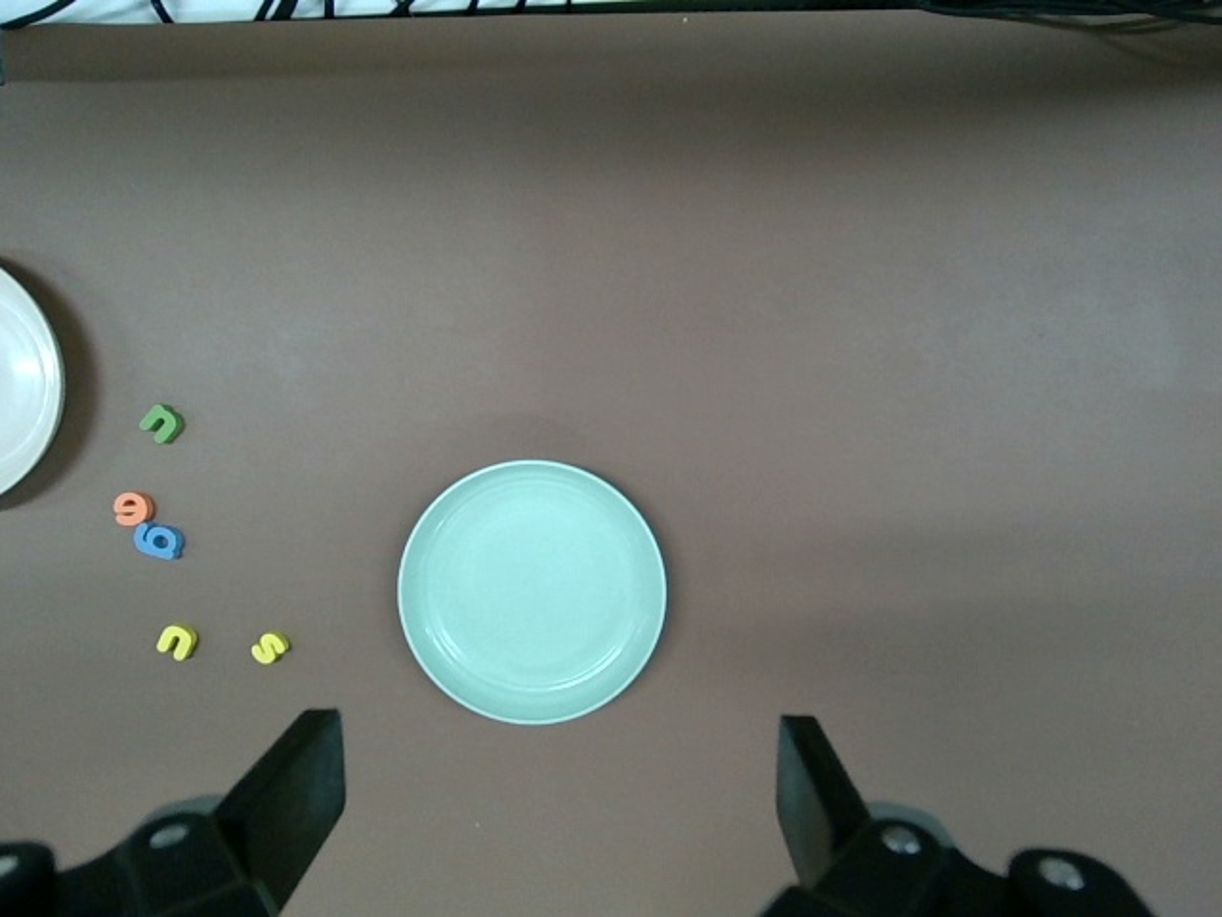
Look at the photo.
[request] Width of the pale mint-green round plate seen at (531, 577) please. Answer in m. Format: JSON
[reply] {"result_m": 0.198}
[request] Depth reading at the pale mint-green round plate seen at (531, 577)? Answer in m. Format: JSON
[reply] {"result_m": 0.567}
